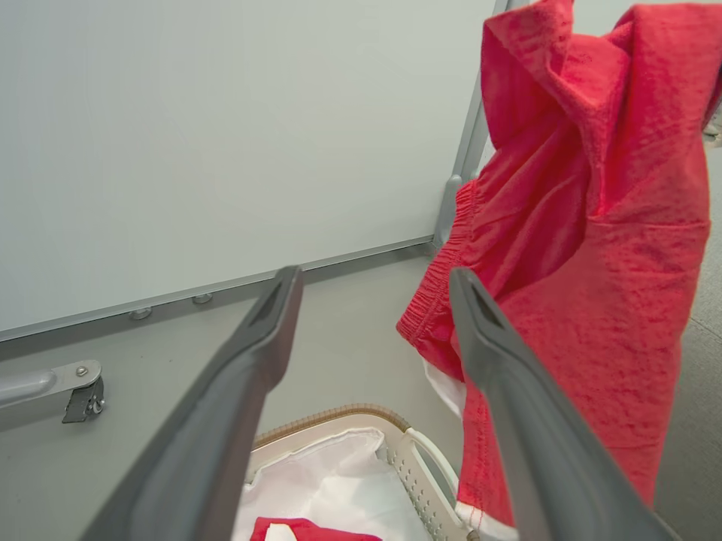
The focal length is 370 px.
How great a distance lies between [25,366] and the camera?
59.7cm

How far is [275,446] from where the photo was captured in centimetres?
41.5

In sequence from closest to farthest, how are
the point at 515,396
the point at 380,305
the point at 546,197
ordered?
the point at 515,396 < the point at 546,197 < the point at 380,305

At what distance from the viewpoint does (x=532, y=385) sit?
0.070m

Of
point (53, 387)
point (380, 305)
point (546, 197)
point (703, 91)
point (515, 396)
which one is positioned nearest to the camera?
point (515, 396)

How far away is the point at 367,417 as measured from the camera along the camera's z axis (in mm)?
448

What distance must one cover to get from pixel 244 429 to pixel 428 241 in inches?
34.66

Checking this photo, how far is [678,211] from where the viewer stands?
143 mm

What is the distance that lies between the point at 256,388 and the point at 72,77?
0.532m

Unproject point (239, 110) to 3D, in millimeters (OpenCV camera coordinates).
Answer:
(-178, -238, 528)

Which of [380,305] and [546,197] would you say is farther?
[380,305]

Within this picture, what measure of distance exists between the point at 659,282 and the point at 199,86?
547 millimetres

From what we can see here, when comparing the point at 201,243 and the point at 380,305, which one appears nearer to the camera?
the point at 201,243

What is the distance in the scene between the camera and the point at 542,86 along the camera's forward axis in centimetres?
15.9

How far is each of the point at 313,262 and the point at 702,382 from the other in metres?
0.628

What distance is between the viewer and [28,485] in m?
0.468

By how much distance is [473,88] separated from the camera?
708 mm

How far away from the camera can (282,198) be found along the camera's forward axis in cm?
65.3

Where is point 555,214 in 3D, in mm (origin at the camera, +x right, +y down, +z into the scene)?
(100, -29, 184)

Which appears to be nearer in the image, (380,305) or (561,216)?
(561,216)

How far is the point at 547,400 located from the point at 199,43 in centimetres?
55.8

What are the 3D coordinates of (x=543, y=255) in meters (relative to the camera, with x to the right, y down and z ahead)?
(0.099, -0.008, 0.195)

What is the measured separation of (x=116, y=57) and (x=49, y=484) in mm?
559
